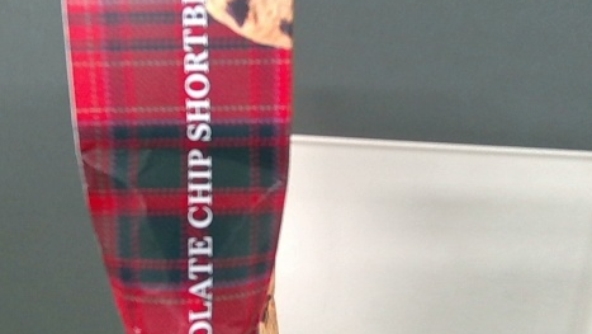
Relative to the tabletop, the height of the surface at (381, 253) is 0.0 inches.
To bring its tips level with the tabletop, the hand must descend 9.0 inches.
